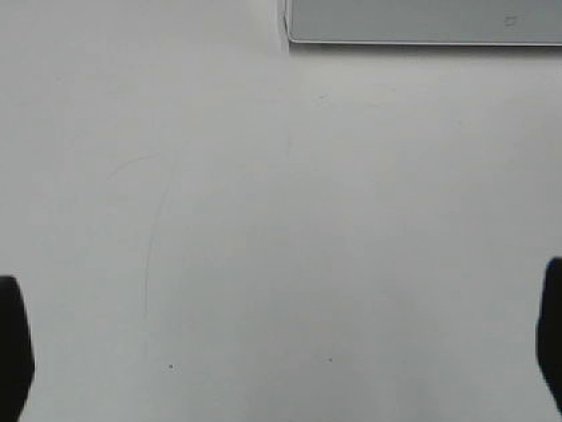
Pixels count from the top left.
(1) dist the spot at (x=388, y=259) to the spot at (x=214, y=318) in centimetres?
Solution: 11 cm
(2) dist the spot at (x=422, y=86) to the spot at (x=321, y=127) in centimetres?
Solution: 9 cm
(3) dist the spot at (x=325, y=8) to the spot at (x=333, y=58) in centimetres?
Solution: 5 cm
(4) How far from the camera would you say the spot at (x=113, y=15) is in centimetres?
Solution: 56 cm
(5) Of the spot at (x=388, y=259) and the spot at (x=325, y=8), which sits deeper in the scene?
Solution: the spot at (x=325, y=8)
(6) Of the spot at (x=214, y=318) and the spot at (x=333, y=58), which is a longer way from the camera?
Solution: the spot at (x=333, y=58)
